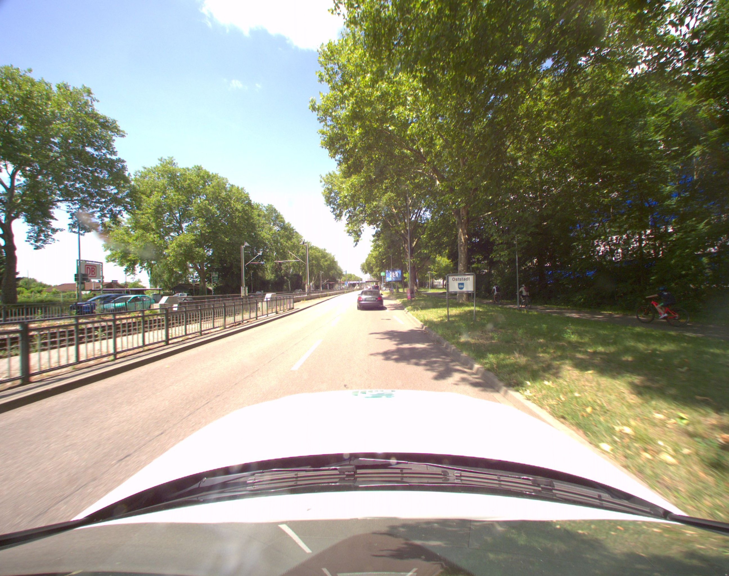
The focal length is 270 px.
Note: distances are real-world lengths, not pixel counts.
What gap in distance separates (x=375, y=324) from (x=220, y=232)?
42.1m

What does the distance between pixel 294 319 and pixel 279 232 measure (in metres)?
56.4

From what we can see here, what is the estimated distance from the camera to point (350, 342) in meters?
7.71

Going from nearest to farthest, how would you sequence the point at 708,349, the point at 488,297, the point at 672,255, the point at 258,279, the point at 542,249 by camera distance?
1. the point at 708,349
2. the point at 672,255
3. the point at 542,249
4. the point at 488,297
5. the point at 258,279

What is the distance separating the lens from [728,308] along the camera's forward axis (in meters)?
12.4

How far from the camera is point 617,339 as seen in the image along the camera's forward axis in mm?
5778

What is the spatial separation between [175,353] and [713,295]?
24.4m

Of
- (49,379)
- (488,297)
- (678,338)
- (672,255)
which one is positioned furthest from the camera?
(488,297)

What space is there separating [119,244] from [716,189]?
5785cm

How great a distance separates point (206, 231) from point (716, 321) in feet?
161

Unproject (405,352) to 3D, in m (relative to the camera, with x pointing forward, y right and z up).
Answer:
(6.53, 0.85, -1.56)

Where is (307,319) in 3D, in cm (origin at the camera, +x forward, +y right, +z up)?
(1409, -319, -167)

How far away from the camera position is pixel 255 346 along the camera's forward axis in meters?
7.39

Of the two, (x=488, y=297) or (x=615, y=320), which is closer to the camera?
(x=615, y=320)

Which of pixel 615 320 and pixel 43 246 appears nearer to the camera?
pixel 615 320

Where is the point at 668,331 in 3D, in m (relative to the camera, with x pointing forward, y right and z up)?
(8.69, 9.51, -1.41)

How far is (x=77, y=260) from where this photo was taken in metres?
31.6

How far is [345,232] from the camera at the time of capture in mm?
32432

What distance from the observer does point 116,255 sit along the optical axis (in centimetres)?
3982

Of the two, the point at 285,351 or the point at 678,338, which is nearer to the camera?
the point at 285,351

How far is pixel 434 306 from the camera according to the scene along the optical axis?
1751cm

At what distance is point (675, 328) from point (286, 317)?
16.7m

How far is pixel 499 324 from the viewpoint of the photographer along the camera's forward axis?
8.18 m
